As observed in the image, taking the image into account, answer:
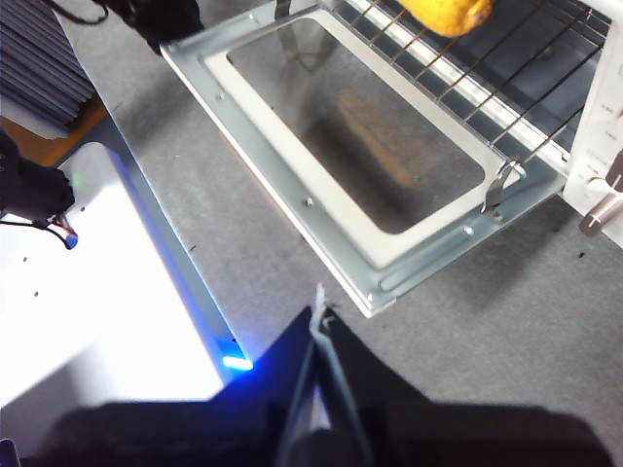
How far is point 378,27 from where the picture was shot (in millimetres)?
384

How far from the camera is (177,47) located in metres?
0.33

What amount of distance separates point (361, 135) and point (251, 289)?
0.559 ft

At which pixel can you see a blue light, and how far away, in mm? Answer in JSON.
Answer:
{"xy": [237, 363], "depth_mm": 387}

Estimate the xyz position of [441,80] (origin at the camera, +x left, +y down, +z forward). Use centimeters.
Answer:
(-9.6, -11.9, 34.5)

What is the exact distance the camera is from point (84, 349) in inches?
17.31

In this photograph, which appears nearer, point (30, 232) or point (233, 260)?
point (233, 260)

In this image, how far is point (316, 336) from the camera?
0.11m

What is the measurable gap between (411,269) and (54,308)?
1.320ft

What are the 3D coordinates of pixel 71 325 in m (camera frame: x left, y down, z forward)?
(0.255, 0.096, 0.454)

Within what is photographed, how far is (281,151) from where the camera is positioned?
0.940 ft

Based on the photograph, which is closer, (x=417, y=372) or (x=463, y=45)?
(x=417, y=372)

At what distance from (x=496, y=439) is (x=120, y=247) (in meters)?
0.47

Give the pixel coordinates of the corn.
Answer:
(447,11)

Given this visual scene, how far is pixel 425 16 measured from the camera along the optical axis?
27.6 cm

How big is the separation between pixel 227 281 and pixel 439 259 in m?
0.22

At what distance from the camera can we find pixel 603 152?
0.689ft

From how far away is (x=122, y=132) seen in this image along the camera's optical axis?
508 millimetres

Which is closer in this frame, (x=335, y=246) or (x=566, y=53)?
(x=335, y=246)
